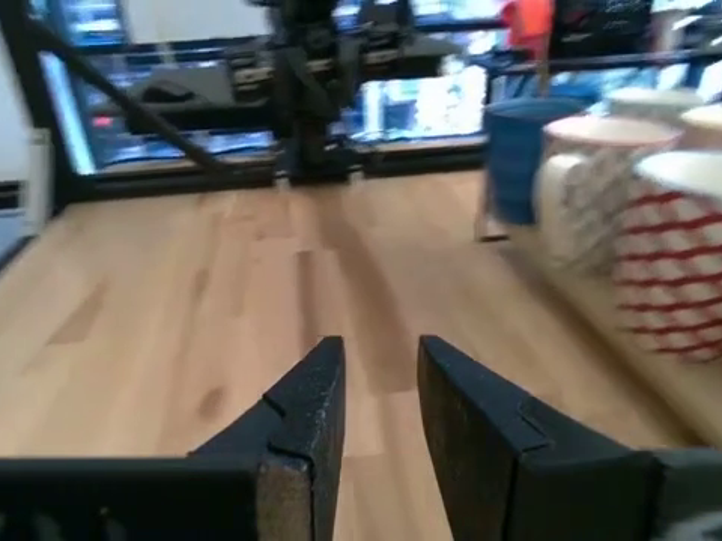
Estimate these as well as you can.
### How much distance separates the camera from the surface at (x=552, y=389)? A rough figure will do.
0.34 meters

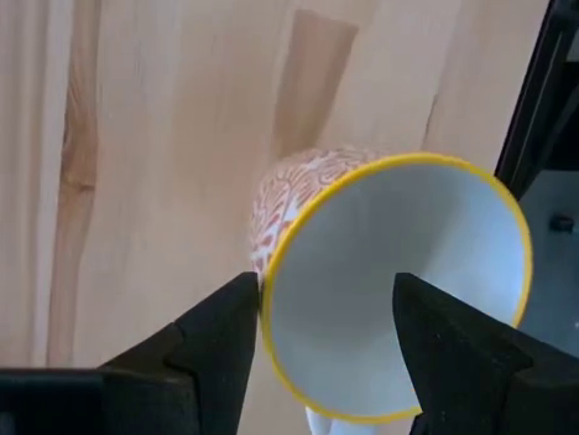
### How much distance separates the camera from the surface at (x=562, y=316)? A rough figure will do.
1.38 meters

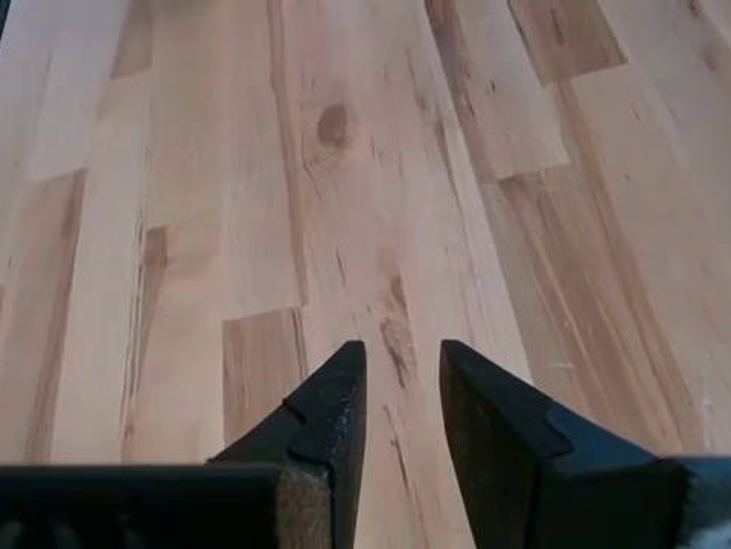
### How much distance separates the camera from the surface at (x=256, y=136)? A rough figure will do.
0.28 meters

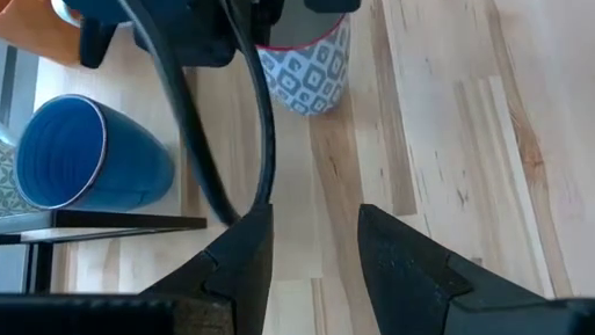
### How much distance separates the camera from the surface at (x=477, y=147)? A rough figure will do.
0.32 meters

